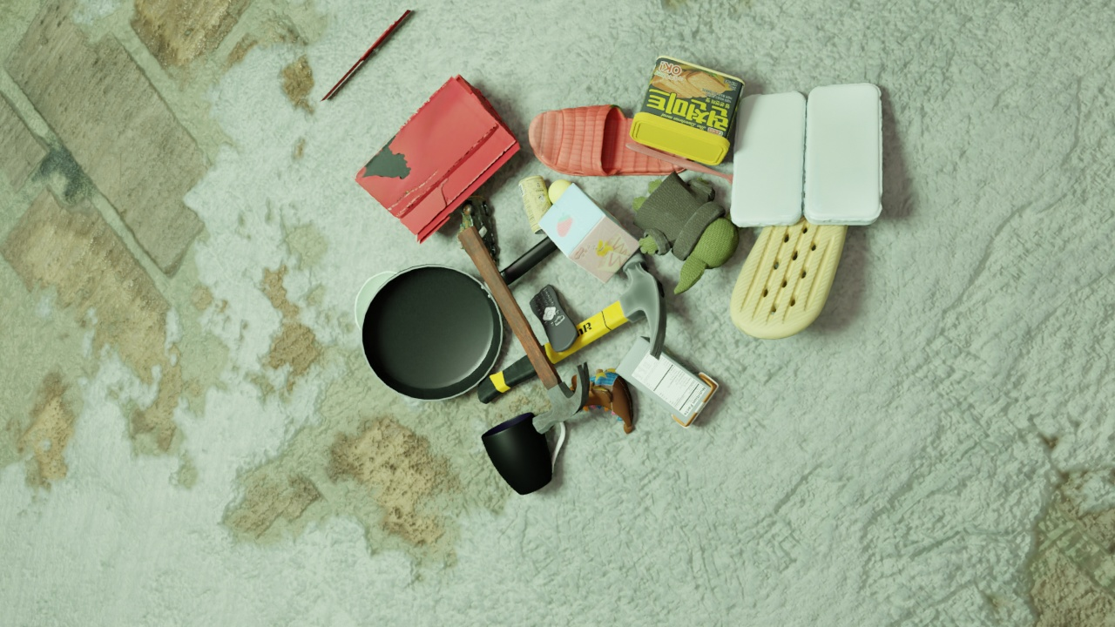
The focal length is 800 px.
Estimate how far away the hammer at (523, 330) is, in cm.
110.9
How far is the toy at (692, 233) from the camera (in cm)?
108.9
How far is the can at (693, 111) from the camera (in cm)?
108.1
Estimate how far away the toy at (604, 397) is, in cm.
114.1
